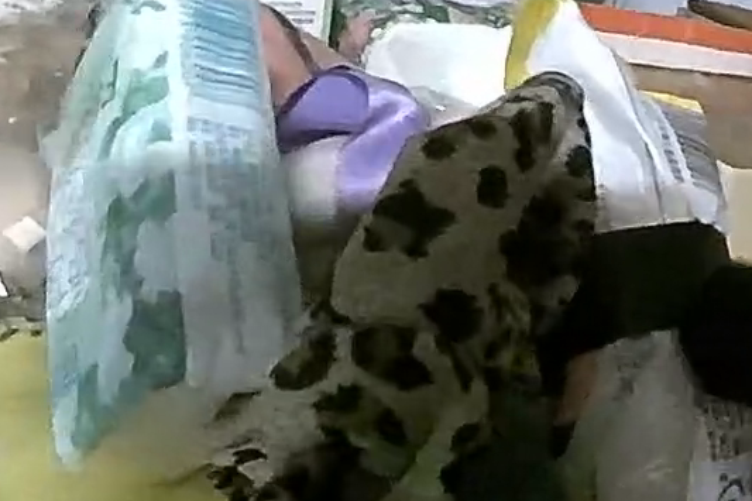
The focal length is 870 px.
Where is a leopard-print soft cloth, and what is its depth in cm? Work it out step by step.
Position in the image: (445, 294)
Edges: (297, 334), (484, 443)
Size in the image = √((484 - 297)² + (443 - 334)²) = 216 px
True size ≈ 2.4 cm
Depth = focal length × true size / size in the image = 870 × 2.4 / 216 = 9.7 cm
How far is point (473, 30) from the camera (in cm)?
23.8
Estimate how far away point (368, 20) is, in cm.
23.9
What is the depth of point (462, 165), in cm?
10.0
